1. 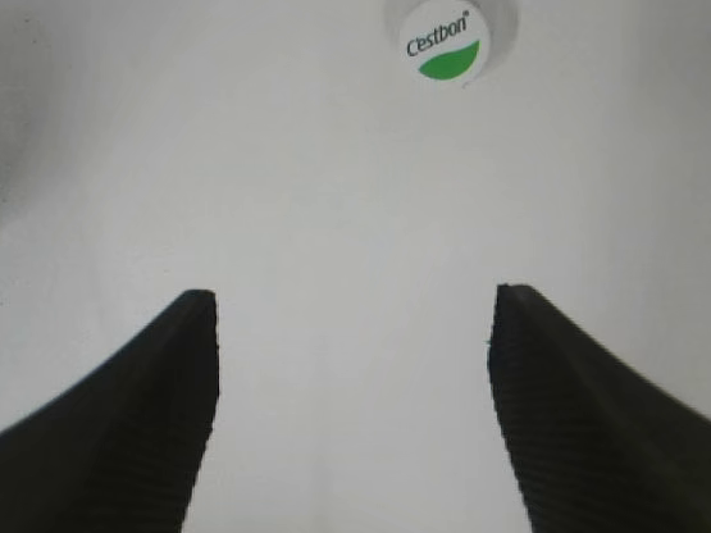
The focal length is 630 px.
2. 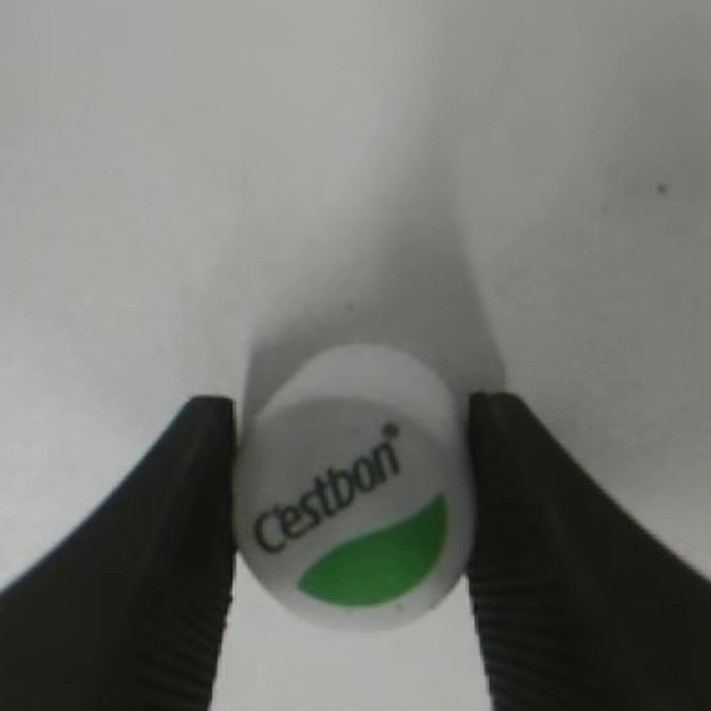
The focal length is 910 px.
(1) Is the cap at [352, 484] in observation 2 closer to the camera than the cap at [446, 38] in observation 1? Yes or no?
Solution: yes
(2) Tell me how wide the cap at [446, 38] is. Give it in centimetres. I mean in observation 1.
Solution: around 3.0 cm
